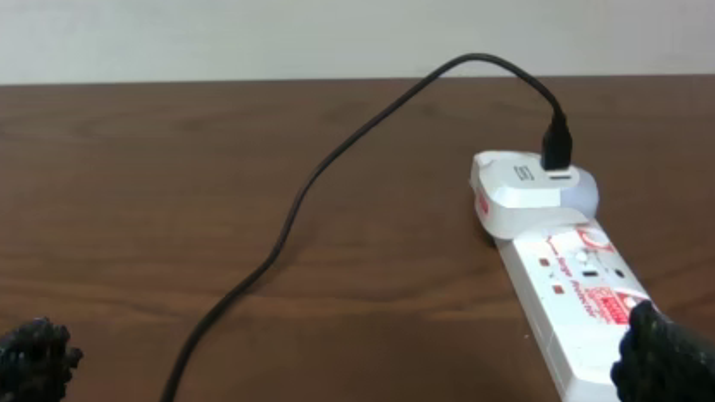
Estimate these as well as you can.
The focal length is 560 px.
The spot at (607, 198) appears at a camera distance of 16.7 inches.
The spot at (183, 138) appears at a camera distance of 20.0 inches.
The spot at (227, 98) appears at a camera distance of 22.8 inches.
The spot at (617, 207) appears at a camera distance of 16.4 inches.
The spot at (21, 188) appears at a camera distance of 17.4 inches.
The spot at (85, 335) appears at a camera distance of 12.5 inches.
